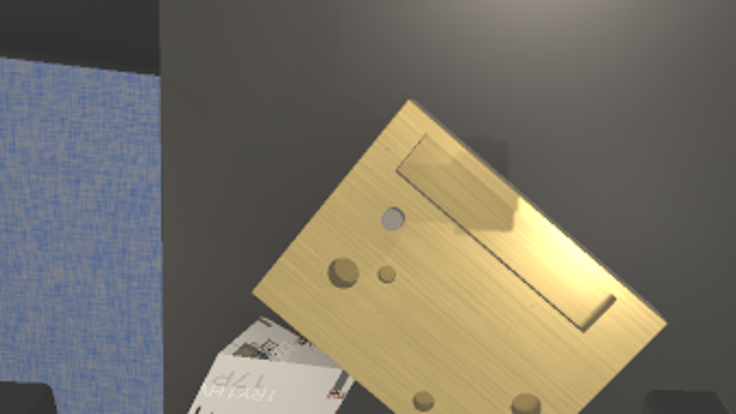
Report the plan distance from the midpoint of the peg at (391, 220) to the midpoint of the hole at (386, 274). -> 0.027m.
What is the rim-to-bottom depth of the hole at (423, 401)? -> 0.009m.
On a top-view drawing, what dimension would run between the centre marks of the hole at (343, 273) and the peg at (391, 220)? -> 0.036m.
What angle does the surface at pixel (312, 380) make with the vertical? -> 43°.
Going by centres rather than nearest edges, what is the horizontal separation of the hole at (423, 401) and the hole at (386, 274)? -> 0.064m.
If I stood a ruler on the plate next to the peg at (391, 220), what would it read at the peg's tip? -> 0.009m.
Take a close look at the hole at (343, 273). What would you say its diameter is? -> 0.015m.
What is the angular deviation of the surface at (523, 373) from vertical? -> 90°.
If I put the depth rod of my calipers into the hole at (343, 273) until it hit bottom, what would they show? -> 0.015m.
